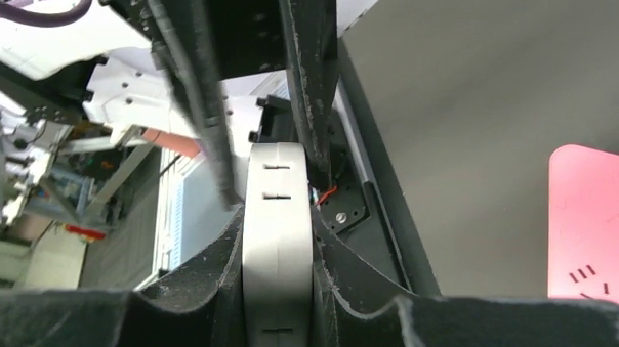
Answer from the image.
Input: How far must you still advance to be level with the pink triangular power strip seen at [583, 175]? Roughly is fine.
Output: Approximately 10 cm.
Input: is the gripper right of the pink triangular power strip seen at [583, 175]
Output: No.
